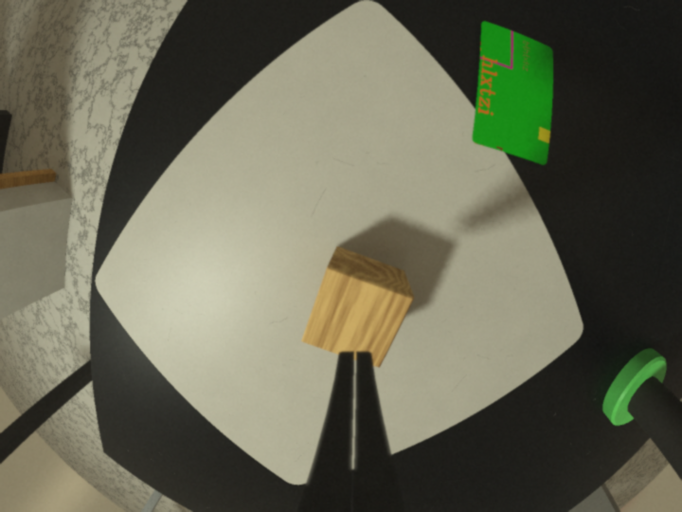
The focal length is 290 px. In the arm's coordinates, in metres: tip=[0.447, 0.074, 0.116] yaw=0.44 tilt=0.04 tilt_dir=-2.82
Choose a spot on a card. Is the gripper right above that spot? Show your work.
Card: pixel (513, 94)
Going straight down, the gripper lands at: (358, 312)
Gap right in the image ≈ 0.095 m
Gap up in the image ≈ 0.119 m
Image right, in the arm's axes = (cos(yaw), sin(yaw)) = (cos(0.44), sin(0.44)) = (0.905, 0.426)
Image up, in the arm's axes = (-sin(yaw), cos(yaw)) = (-0.426, 0.905)
Move = gap right × image right + gap up × image up = 0.095 × (0.905, 0.426) + 0.119 × (-0.426, 0.905) = (0.035, 0.148) m
Goal = tip + move = (0.447, 0.074) + (0.035, 0.148) = (0.482, 0.222) m
Distance to move = √(0.035² + 0.148²) = 0.152 m
Lined up (within 0.02 m)? 0.152 ≥ 0.02, so no
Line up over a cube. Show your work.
Cube: pixel (358, 306)
Going straight down, the gripper lands at: (358, 312)
Gap right in the image ≈ -0.001 m
Gap up in the image ≈ 0.004 m
Image right, in the arm's axes = (cos(yaw), sin(yaw)) = (cos(0.44), sin(0.44)) = (0.905, 0.426)
Image up, in the arm's axes = (-sin(yaw), cos(yaw)) = (-0.426, 0.905)
Move = gap right × image right + gap up × image up = -0.001 × (0.905, 0.426) + 0.004 × (-0.426, 0.905) = (-0.003, 0.003) m
Goal = tip + move = (0.447, 0.074) + (-0.003, 0.003) = (0.444, 0.077) m
Distance to move = √((-0.003)² + 0.003²) = 0.004 m
Lined up before the move (within 0.02 m)? 0.004 < 0.02, so yes
